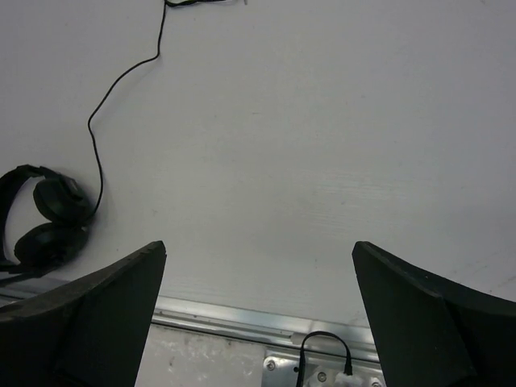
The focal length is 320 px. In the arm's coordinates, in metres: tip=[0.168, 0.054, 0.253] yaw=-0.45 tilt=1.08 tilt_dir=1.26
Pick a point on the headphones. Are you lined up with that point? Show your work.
Headphones: pixel (52, 242)
Going straight down, the gripper lands at: (310, 258)
Error right in the image ≈ -0.345 m
Error up in the image ≈ 0.023 m
Image right, in the arm's axes = (cos(yaw), sin(yaw)) = (cos(-0.45), sin(-0.45)) = (0.900, -0.435)
Image up, in the arm's axes = (-sin(yaw), cos(yaw)) = (0.435, 0.900)
Move = error right × image right + error up × image up = -0.345 × (0.900, -0.435) + 0.023 × (0.435, 0.900) = (-0.300, 0.171) m
New position = tip + move = (0.168, 0.054) + (-0.300, 0.171) = (-0.132, 0.225) m
Length of the move = √((-0.300)² + 0.171²) = 0.345 m
Lined up (within 0.02 m)? 0.345 ≥ 0.02, so no
